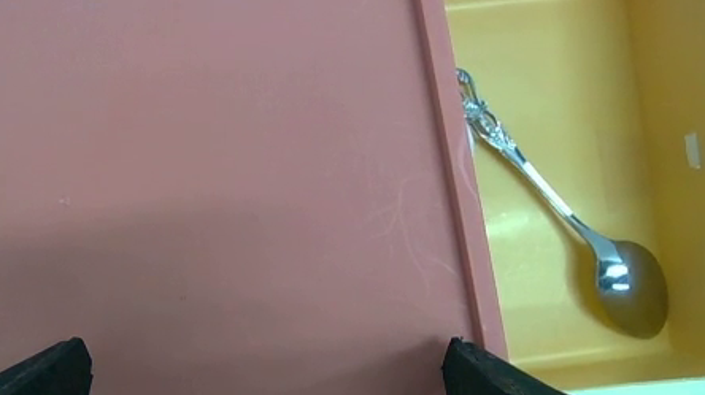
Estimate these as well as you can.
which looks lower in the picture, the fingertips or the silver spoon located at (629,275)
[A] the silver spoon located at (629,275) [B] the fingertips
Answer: B
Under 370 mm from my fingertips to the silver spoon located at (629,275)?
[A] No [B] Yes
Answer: B
